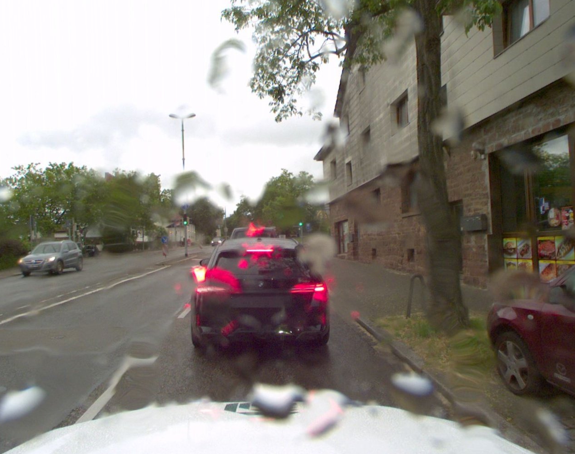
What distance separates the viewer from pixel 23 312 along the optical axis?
8.86 m

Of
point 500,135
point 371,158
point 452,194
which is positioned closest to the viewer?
point 500,135

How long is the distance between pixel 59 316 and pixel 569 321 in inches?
331

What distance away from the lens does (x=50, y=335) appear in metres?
6.80

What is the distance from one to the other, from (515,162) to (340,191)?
13777 millimetres

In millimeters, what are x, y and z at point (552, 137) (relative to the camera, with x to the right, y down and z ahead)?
(4786, -1609, 8501)

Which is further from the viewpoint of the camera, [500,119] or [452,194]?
[452,194]

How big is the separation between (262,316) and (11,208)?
5578 cm

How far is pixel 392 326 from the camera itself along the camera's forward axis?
6.78m

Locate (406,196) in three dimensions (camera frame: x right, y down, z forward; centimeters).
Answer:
(399, -104, 1554)

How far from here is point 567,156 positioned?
8058mm

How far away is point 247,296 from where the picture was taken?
17.7ft

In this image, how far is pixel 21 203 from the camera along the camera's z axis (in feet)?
163

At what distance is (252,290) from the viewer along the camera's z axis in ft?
17.6

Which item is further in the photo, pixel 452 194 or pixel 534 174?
pixel 452 194

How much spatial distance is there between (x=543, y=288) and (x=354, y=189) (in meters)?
18.2

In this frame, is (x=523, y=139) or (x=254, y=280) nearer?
(x=254, y=280)

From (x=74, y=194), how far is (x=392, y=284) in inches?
2026

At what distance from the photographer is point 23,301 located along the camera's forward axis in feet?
34.9

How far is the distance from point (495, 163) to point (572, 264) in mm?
7313

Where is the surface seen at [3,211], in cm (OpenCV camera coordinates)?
(-3502, -190, 5180)

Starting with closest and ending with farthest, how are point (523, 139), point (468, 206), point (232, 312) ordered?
point (232, 312)
point (523, 139)
point (468, 206)

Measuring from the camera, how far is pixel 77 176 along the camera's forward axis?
53323 millimetres
